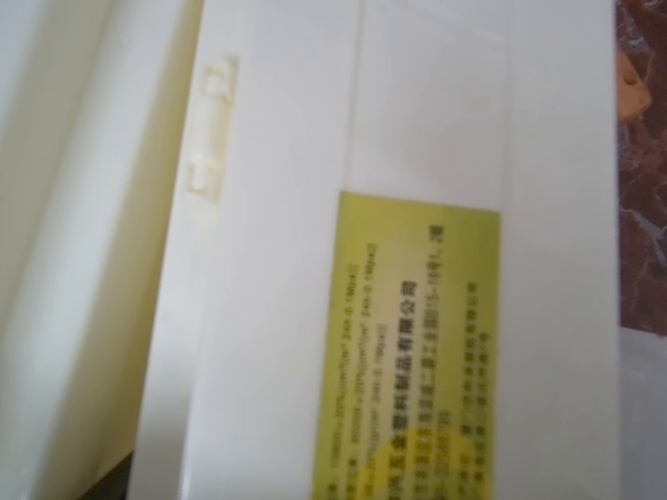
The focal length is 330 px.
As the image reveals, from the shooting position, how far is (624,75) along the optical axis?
0.145 meters

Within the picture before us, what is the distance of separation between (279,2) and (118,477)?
98 mm

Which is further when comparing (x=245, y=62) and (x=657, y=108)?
(x=657, y=108)

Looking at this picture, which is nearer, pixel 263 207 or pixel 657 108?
pixel 263 207

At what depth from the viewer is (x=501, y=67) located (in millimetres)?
66

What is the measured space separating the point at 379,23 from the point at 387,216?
38 mm

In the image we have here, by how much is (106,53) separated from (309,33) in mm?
43

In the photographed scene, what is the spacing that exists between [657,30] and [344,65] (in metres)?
0.222

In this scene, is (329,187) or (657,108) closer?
(329,187)

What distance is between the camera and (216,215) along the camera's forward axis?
0.210 ft

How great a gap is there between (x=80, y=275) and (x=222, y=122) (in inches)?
1.59

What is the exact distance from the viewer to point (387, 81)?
0.215 ft

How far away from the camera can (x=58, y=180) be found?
0.218ft

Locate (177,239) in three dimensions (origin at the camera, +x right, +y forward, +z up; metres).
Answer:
(-0.030, 0.063, 0.002)

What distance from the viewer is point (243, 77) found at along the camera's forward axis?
0.214ft

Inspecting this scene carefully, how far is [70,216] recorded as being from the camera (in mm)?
66

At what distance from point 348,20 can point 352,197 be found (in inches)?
1.40

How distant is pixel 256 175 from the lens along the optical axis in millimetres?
62

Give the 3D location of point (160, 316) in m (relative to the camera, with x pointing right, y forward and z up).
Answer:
(-0.031, 0.060, -0.011)

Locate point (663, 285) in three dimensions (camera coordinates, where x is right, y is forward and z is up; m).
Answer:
(0.162, 0.158, -0.016)

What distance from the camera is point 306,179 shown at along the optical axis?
6.2 centimetres
